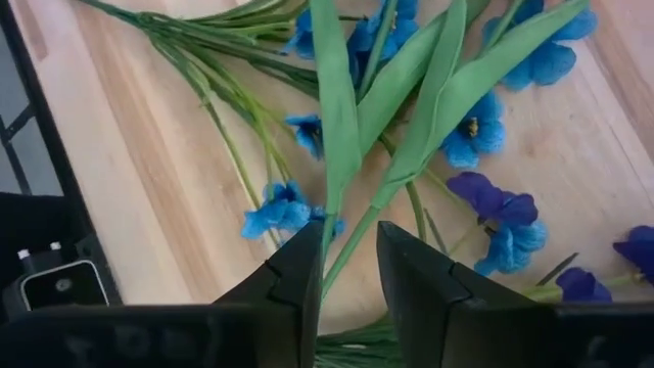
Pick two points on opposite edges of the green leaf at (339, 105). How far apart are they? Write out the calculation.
Real span ≈ 1.4 cm
Edge pixels: (321, 107), (354, 104)
Span in the image = sqrt((354 - 321)^2 + (107 - 104)^2) = 33 px
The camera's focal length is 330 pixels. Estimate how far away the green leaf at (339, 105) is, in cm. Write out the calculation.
Distance from the camera = focal length * real span / span in the image = 330 * 1.4 / 33 = 14.0 cm
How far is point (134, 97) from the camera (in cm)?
22.7
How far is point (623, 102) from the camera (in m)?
0.127
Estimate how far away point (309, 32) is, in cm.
16.1
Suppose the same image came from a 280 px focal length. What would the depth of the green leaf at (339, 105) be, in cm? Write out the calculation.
Distance from the camera = focal length * real span / span in the image = 280 * 1.4 / 33 = 11.9 cm
